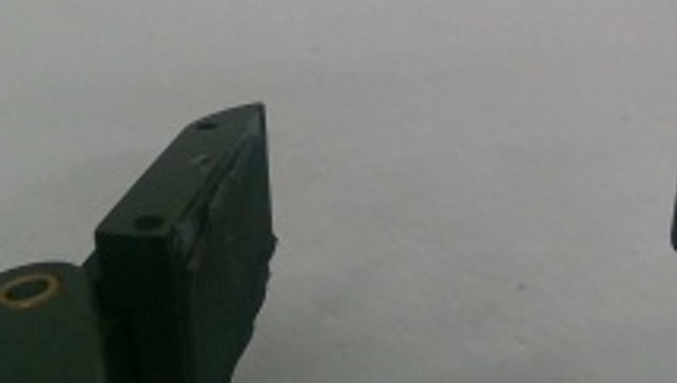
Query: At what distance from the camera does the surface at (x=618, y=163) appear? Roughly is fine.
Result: That's 15 centimetres.
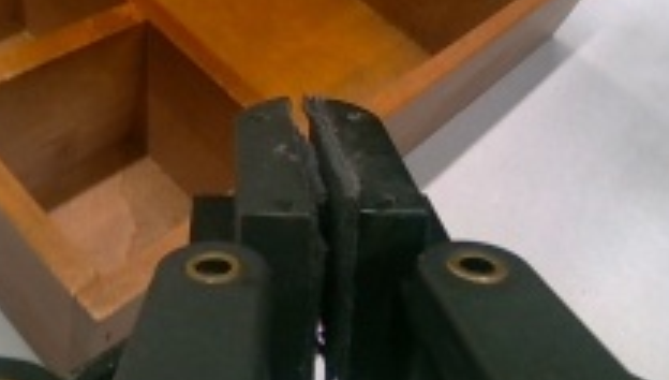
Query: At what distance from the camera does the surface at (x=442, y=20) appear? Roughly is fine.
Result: That's 28 centimetres.
